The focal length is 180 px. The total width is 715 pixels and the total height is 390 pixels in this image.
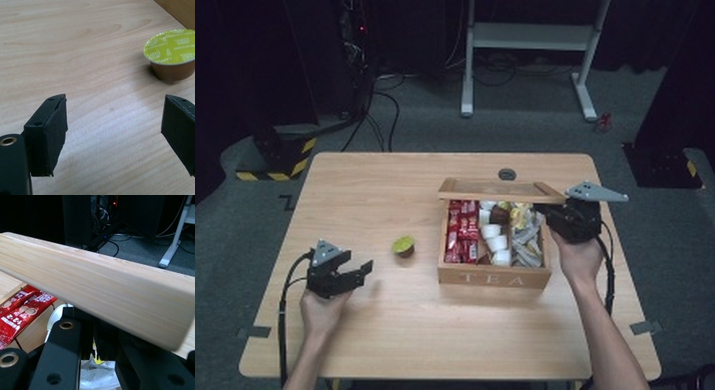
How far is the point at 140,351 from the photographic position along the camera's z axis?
63mm

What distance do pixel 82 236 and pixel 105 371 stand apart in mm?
1474

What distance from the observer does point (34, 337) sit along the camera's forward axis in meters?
0.24

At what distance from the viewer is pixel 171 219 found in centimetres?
183.1

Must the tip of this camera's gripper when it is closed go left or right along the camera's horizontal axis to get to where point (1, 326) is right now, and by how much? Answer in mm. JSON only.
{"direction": "left", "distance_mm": 117}

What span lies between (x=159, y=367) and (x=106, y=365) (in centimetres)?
15.9

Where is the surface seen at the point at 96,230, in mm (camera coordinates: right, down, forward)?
(-16, -606, 1729)

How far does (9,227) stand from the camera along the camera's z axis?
1.19m

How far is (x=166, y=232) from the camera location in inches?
74.72

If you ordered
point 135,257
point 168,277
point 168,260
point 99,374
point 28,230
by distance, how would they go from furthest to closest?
point 135,257 → point 168,260 → point 28,230 → point 168,277 → point 99,374

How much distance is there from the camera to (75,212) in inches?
55.22

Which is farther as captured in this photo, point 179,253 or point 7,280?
point 179,253

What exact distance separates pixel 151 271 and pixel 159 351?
38.3cm

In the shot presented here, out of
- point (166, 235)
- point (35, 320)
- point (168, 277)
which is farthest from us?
point (166, 235)

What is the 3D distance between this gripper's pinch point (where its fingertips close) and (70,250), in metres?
0.42

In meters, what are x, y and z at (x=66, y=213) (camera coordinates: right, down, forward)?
(-0.252, -0.651, 1.426)

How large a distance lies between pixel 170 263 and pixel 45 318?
1541mm

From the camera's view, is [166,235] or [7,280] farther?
[166,235]

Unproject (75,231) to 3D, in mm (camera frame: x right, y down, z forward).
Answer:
(-190, -534, 1523)

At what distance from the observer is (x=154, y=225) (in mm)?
1542

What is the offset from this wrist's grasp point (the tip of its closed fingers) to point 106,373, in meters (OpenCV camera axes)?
(0.015, 0.081, 0.080)

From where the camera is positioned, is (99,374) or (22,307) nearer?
(99,374)

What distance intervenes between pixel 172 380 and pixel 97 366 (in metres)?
0.16

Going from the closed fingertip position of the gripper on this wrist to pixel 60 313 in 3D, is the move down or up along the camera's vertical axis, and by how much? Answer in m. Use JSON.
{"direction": "down", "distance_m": 0.024}

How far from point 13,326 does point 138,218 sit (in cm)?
168.8

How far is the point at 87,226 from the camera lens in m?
1.46

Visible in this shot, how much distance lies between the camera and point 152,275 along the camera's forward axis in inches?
16.44
